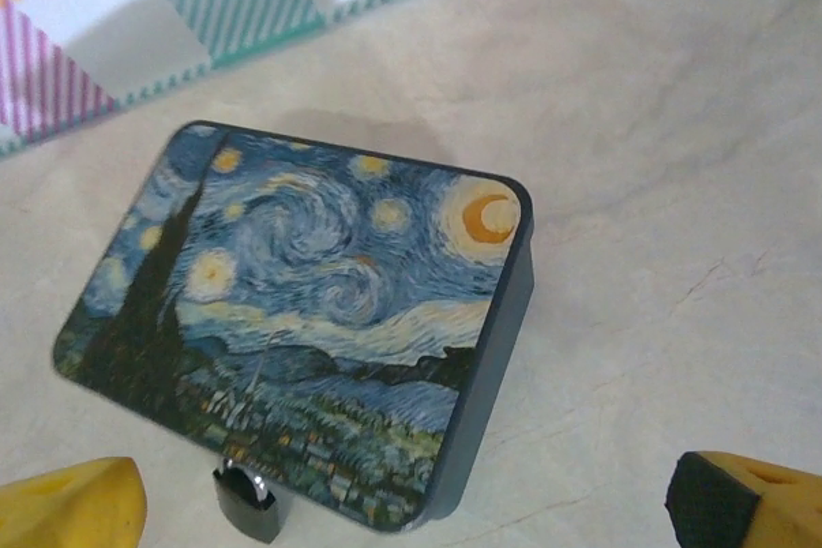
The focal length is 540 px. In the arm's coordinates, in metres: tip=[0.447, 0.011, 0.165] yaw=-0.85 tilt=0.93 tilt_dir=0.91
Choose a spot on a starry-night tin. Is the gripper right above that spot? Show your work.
Starry-night tin: pixel (307, 306)
Going straight down, the gripper lands at: (495, 517)
Error right in the image: about -0.056 m
Error up in the image: about 0.070 m
Image right, in the arm's axes = (cos(yaw), sin(yaw)) = (cos(-0.85), sin(-0.85)) = (0.660, -0.751)
Image up, in the arm's axes = (-sin(yaw), cos(yaw)) = (0.751, 0.660)
Move = error right * image right + error up * image up = -0.056 * (0.660, -0.751) + 0.070 * (0.751, 0.660) = (0.016, 0.088) m
Goal = tip + move = (0.447, 0.011) + (0.016, 0.088) = (0.463, 0.099) m
Length of the move = sqrt(0.016^2 + 0.088^2) = 0.089 m
Lined up (within 0.02 m)? 0.089 >= 0.02, so no
